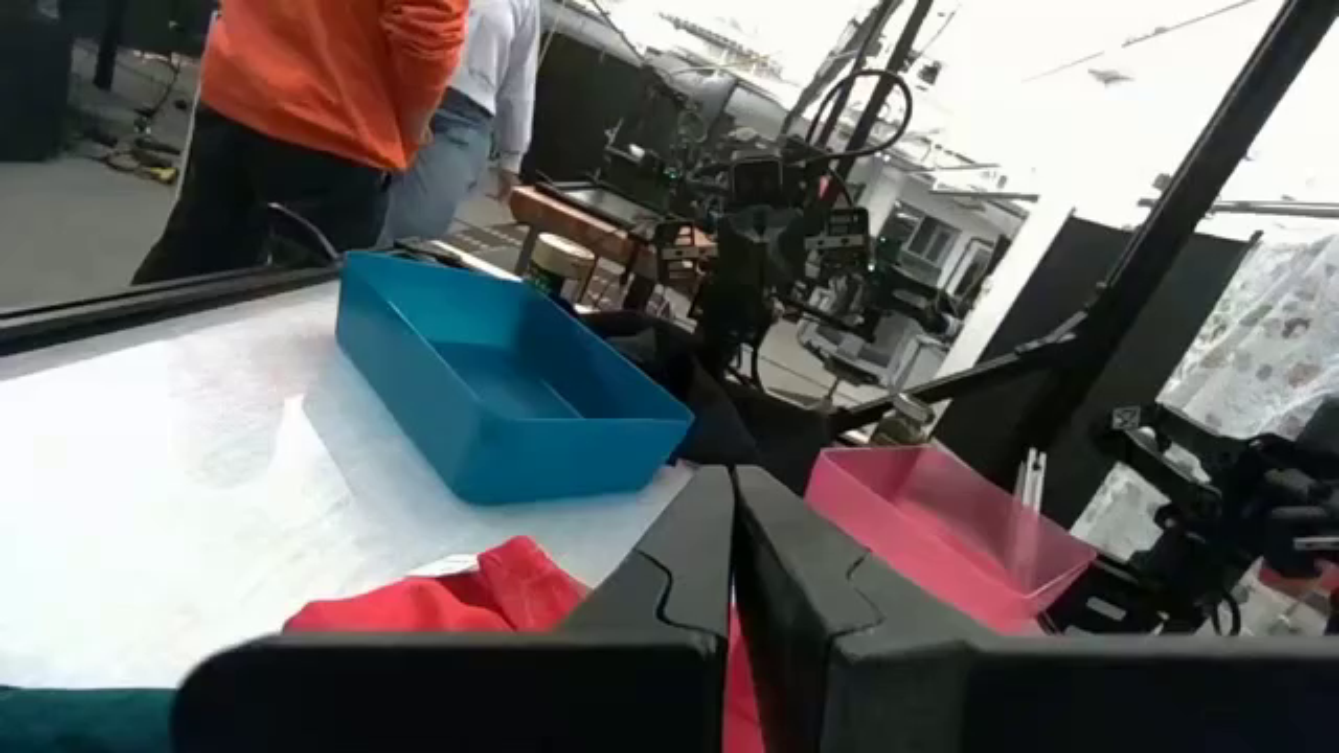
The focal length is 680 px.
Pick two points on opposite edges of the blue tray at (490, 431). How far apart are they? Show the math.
Actual size ≈ 26.0 cm
Opposite edges: (343, 272), (624, 491)
Apparent size = √((624 − 343)² + (491 − 272)²) = 356 px
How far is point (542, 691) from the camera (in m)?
0.034
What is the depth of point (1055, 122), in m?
3.639
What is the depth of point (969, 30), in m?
3.647
